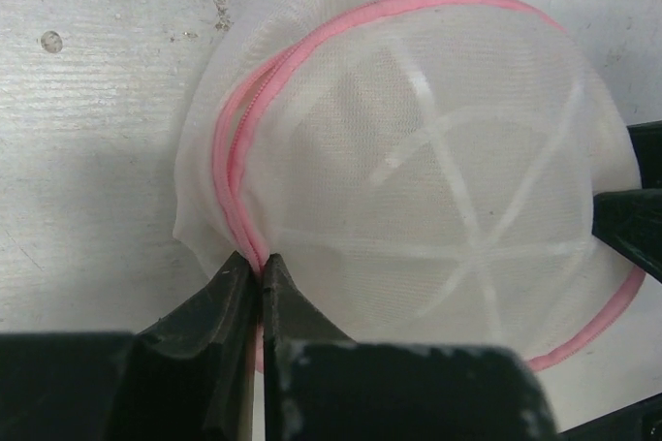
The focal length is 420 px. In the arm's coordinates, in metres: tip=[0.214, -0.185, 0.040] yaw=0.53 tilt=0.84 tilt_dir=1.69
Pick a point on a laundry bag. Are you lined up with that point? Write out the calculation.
Laundry bag: at (405, 145)
Going straight down, the gripper lands at: (232, 244)
Offset right in the image: about 0.045 m
Offset up in the image: about 0.041 m
Image right, in the arm's axes = (cos(yaw), sin(yaw)) = (cos(0.53), sin(0.53)) = (0.863, 0.506)
Image up, in the arm's axes = (-sin(yaw), cos(yaw)) = (-0.506, 0.863)
Move = offset right * image right + offset up * image up = 0.045 * (0.863, 0.506) + 0.041 * (-0.506, 0.863) = (0.018, 0.058) m
Goal = tip + move = (0.214, -0.185) + (0.018, 0.058) = (0.232, -0.127) m
Length of the move = sqrt(0.018^2 + 0.058^2) = 0.061 m
Lined up (within 0.02 m)? 0.061 >= 0.02, so no
